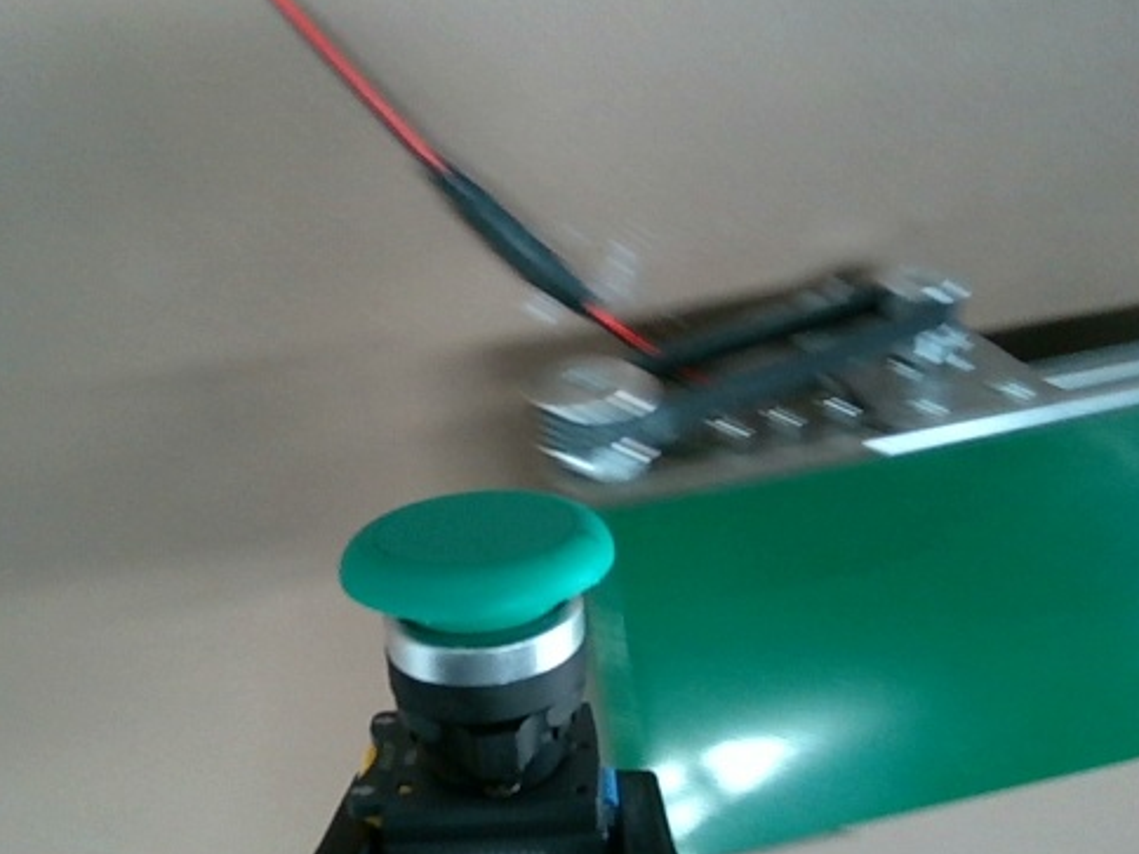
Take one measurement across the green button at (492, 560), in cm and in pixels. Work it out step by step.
Physical size: about 3.7 cm
Endpoints: (342, 574), (612, 550)
Size in pixels = sqrt((612 - 342)^2 + (574 - 550)^2) = 271 px
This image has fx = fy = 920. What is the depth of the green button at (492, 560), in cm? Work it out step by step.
Distance from the camera = focal length * physical size / size in pixels = 920 * 3.7 / 271 = 12.6 cm
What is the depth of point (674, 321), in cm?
27.9
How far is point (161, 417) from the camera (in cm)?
26.7
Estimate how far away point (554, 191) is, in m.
0.253
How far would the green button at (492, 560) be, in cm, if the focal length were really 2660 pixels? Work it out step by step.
Distance from the camera = focal length * physical size / size in pixels = 2660 * 3.7 / 271 = 36.3 cm
